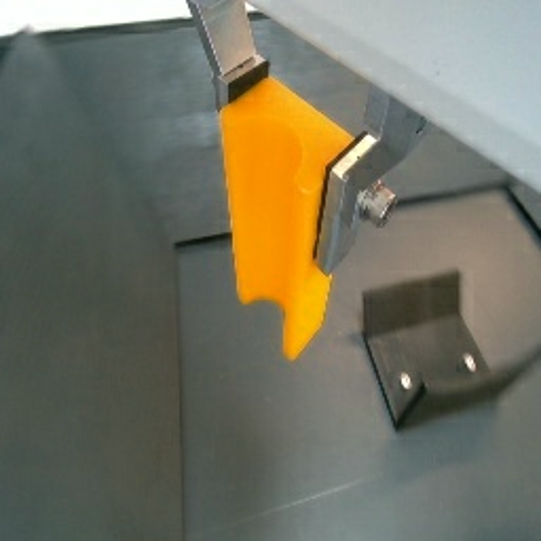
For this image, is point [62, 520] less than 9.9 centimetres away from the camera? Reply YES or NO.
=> NO
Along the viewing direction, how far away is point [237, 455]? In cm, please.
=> 31.2
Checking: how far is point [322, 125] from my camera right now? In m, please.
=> 0.126
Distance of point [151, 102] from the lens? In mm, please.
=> 405
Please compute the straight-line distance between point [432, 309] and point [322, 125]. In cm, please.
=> 30.9
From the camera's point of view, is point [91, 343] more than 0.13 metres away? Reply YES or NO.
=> YES
